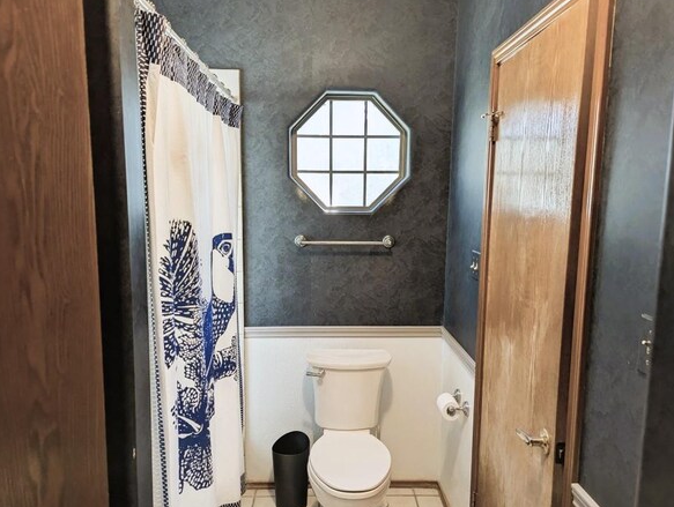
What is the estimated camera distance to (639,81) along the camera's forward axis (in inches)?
34.2

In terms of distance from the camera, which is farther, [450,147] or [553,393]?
[450,147]

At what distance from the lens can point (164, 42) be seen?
3.86 ft

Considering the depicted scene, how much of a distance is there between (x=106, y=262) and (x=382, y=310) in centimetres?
192

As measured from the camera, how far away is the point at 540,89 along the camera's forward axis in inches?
49.5

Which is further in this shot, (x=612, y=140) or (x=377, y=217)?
(x=377, y=217)

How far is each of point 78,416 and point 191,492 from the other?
92 cm

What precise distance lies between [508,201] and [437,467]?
1.73 m

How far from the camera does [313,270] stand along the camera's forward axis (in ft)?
7.96

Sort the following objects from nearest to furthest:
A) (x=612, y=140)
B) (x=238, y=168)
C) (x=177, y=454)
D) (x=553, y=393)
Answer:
(x=612, y=140), (x=553, y=393), (x=177, y=454), (x=238, y=168)

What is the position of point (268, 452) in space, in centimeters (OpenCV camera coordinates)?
(-38, 112, 252)

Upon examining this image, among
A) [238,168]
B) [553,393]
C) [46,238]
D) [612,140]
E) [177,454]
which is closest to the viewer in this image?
[46,238]

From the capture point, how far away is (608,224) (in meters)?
0.97

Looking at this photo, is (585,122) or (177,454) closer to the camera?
(585,122)

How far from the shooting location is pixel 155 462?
1268 mm

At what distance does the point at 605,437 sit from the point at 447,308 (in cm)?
139

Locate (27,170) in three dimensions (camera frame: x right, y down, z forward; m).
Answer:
(-0.41, -0.11, 0.60)

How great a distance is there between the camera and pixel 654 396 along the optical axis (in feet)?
2.75

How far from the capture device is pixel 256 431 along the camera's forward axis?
2.51 meters

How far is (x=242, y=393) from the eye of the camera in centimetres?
232

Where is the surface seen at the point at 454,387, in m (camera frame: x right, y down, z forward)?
(0.59, 0.66, 2.19)

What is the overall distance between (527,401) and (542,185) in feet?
2.07

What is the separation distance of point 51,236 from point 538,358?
117 cm
